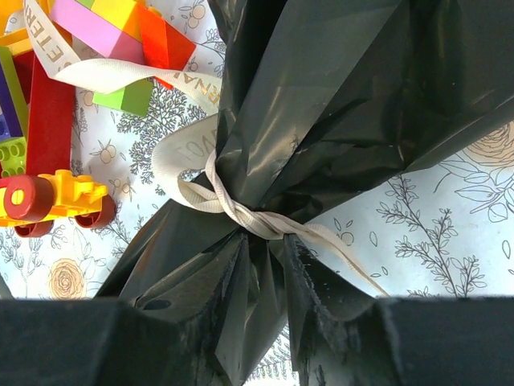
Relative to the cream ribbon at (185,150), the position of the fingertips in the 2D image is lower.
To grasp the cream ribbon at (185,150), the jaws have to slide left.
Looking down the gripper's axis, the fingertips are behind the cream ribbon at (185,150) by 40 mm.
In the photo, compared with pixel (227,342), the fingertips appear higher.
